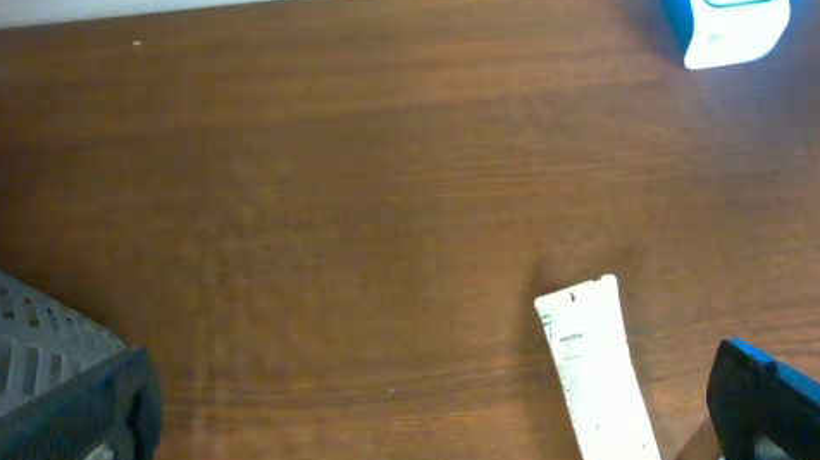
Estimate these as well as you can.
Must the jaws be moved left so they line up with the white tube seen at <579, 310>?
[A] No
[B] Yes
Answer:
[A] No
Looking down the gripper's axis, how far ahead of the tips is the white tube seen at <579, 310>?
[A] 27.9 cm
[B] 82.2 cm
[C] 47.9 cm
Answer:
[A] 27.9 cm
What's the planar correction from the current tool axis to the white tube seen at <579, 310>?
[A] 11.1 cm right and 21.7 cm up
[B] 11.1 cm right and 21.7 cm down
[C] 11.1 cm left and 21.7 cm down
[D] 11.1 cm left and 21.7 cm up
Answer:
[B] 11.1 cm right and 21.7 cm down
